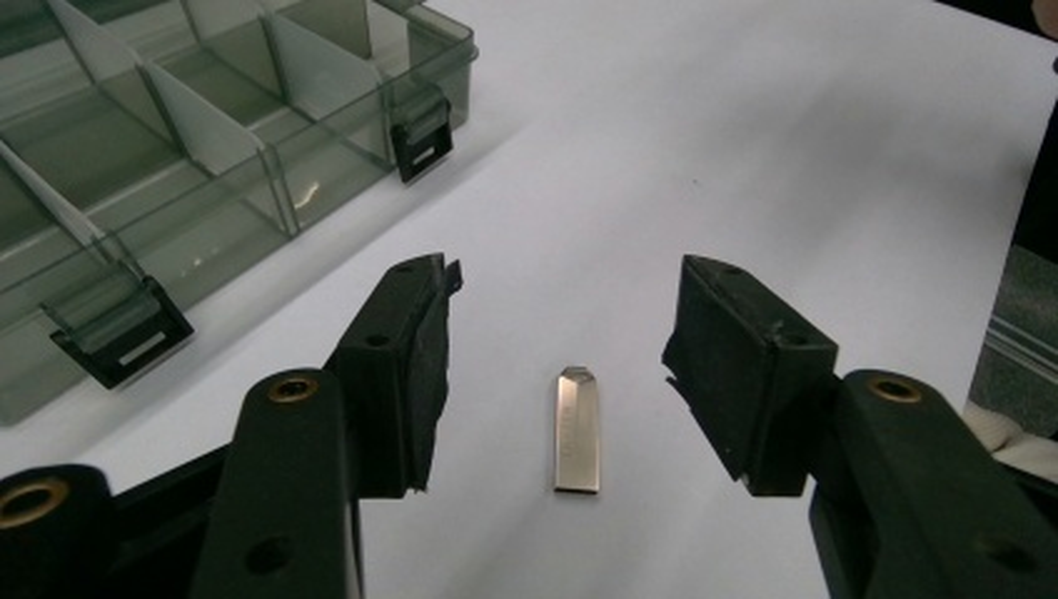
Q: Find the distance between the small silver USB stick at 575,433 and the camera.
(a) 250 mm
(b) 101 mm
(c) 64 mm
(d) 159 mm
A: (d) 159 mm
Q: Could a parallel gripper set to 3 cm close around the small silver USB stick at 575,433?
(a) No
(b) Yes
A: (b) Yes
